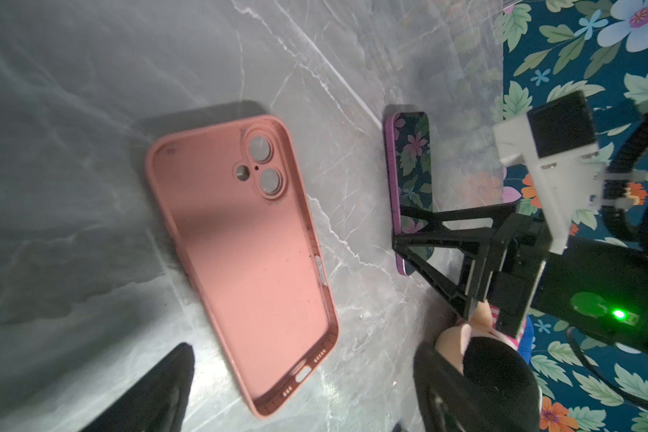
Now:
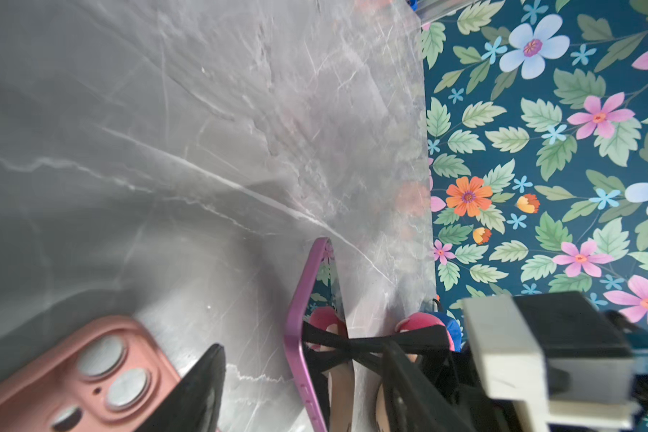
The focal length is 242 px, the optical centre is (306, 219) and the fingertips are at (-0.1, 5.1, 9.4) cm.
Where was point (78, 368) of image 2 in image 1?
[250, 145]
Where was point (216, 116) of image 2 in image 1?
[335, 22]
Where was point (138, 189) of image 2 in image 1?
[288, 51]
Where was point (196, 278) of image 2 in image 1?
[312, 133]
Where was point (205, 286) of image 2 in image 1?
[316, 142]
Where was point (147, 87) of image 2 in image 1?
out of view
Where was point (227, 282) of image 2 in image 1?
[329, 148]
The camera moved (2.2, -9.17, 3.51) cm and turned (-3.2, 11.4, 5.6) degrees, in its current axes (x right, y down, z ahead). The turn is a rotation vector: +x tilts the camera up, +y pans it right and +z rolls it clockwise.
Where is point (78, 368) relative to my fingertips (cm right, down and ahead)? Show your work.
Match in image 1: (250, 145)
Lens distortion: small
Without the rotation = (250, 145) rotated by (3.2, -11.4, -5.6) degrees = (186, 133)
Shift in y = 133 - 368 = -235 px
Pixels from centre = 133 - 219 = -86 px
Depth = (focal length * move down - pixels from centre * move ahead) / shift = (242 * (-9.17) - (-86) * 3.51) / (-235) = (-2219.14 - (-301.86)) / (-235) = -1917.28 / (-235) = 8.2 cm
Right of the camera: about -7.8 cm
Down from the camera: about 4.7 cm
From the fingertips = (right, down, depth) - fingertips = (-7.8, 4.7, 8.2) - (-0.1, 5.1, 9.4) = (-7.7, -0.4, -1.2) cm
Between the fingers? no
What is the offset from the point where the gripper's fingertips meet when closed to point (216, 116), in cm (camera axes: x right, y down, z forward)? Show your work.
Match in image 1: (335, 22)
Lens distortion: small, but non-square pixels can throw off triangulation
Depth by eye: about 13.3 cm
Right of the camera: about -4.9 cm
Down from the camera: about -5.3 cm
From the fingertips = (right, down, depth) - fingertips = (-4.9, -5.3, 13.3) - (-0.1, 5.1, 9.4) = (-4.8, -10.4, 3.9) cm
Between the fingers? no
